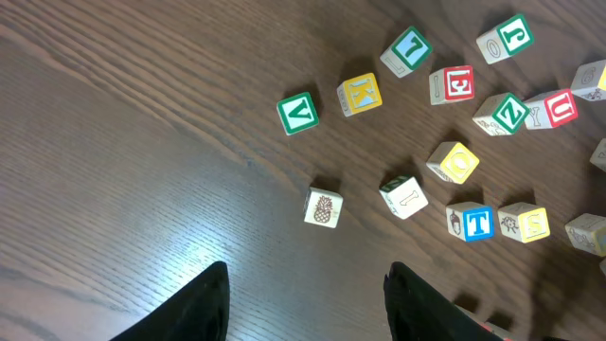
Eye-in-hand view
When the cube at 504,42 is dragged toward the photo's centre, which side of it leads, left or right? Left.
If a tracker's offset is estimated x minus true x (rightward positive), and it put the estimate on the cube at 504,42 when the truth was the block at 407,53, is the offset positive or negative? Positive.
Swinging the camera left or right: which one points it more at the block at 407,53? Right.
